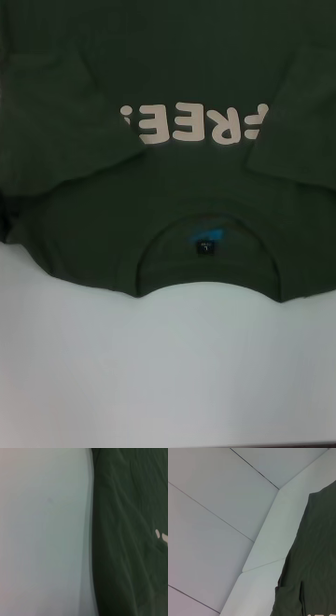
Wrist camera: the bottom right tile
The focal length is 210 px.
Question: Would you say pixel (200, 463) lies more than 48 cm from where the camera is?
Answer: yes

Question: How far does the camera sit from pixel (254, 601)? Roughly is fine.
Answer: 74 cm

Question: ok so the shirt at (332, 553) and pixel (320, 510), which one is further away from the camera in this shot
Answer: pixel (320, 510)

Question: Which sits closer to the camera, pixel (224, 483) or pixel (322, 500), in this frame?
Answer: pixel (322, 500)

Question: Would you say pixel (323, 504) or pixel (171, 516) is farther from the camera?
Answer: pixel (171, 516)

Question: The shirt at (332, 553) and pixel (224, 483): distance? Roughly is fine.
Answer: 79 cm

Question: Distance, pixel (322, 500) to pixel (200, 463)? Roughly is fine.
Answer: 69 cm

